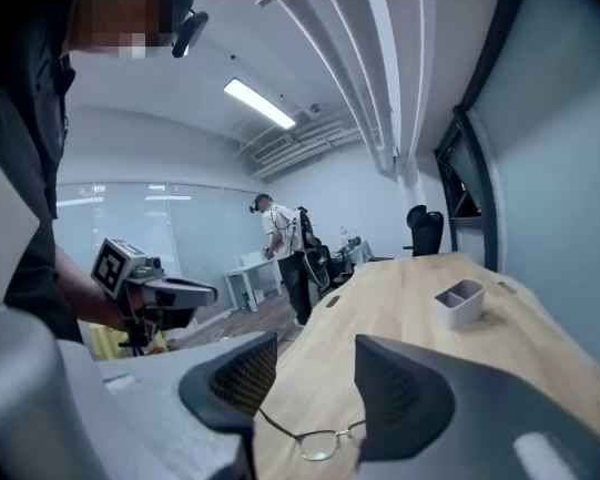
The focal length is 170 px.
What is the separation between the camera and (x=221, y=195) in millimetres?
3243

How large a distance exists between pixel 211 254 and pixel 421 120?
3.427 m

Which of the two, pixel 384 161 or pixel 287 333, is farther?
pixel 384 161

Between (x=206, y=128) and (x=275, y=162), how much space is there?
1579 millimetres

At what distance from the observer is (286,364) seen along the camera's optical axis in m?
0.358

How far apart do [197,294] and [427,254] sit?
149.3cm

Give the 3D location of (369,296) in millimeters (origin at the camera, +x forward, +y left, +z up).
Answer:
(640, -293, -237)

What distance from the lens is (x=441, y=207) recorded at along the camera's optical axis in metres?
1.672

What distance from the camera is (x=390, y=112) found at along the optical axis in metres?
1.203

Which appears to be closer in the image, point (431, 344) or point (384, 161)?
point (431, 344)

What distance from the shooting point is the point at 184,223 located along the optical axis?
2542 mm

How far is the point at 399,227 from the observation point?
2.873m

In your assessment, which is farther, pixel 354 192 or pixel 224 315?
pixel 354 192

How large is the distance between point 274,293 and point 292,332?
1.804m

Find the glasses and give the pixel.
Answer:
(318, 442)

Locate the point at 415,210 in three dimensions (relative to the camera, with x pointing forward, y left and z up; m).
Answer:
(1.176, -0.933, 0.258)

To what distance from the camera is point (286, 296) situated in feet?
10.653

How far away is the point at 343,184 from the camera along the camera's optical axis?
337.5 cm
